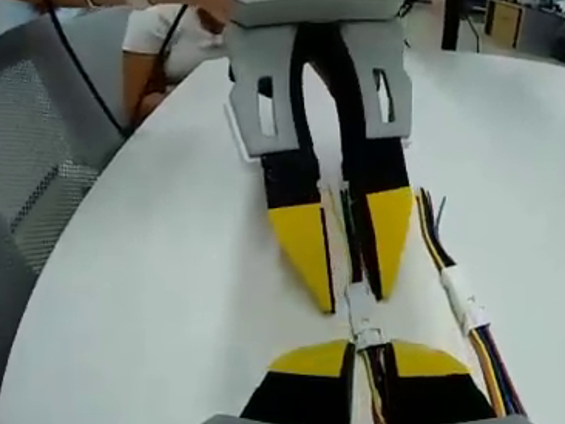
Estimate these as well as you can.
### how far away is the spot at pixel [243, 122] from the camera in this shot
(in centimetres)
13 centimetres

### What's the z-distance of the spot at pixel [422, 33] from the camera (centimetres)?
289 centimetres

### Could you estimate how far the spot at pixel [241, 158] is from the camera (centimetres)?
25 centimetres

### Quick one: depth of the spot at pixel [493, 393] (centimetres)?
9 centimetres

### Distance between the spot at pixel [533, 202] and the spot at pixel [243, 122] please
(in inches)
7 inches

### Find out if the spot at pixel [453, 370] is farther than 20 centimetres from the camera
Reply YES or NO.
NO

